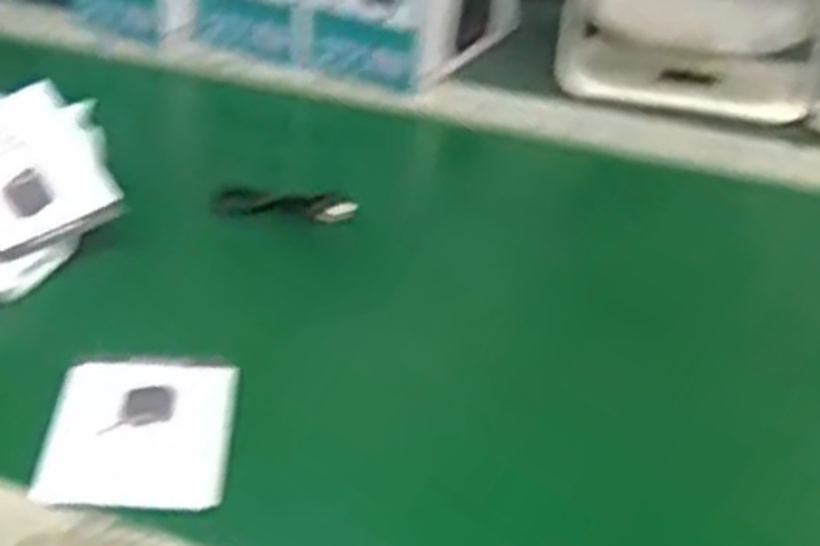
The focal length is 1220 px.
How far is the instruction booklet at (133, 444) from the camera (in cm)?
52.0
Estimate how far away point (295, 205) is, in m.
0.664
